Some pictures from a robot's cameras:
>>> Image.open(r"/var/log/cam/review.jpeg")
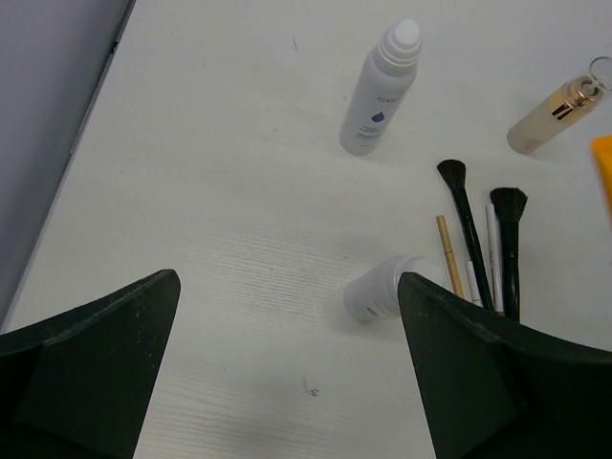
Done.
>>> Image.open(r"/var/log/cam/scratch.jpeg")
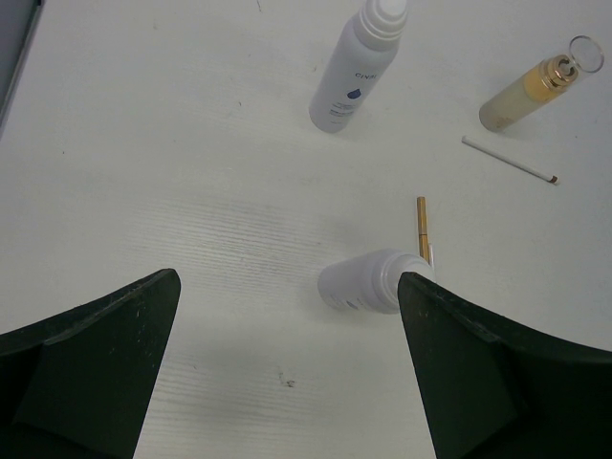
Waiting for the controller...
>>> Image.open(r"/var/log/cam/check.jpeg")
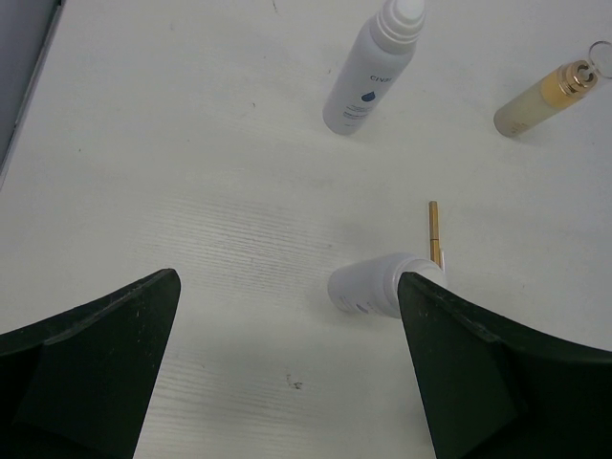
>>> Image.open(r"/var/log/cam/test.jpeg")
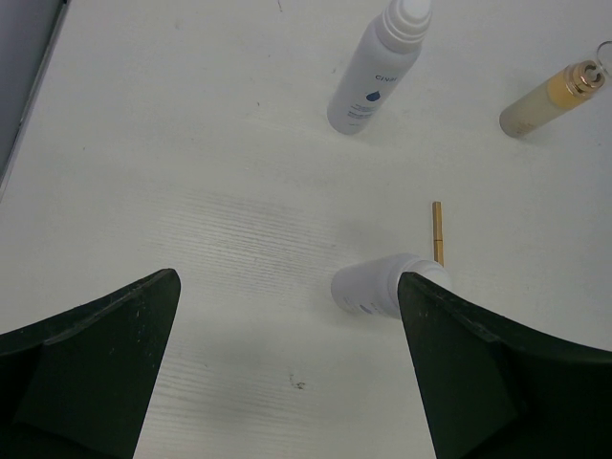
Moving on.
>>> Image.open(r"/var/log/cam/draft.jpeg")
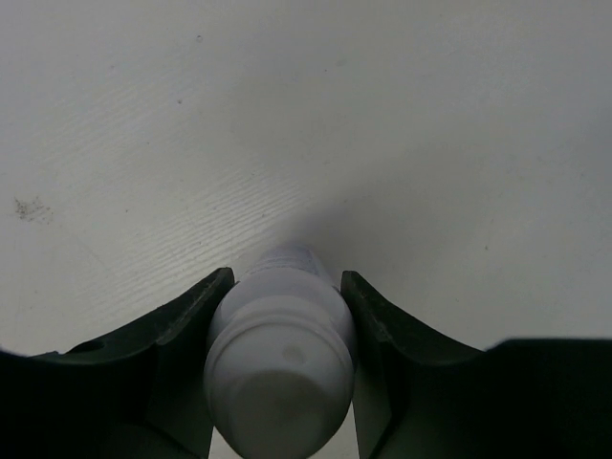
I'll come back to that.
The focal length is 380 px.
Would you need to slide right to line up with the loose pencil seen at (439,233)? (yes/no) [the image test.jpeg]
Yes
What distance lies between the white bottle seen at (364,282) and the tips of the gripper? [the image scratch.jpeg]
9.6 centimetres
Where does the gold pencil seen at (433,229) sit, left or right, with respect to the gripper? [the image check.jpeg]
Right
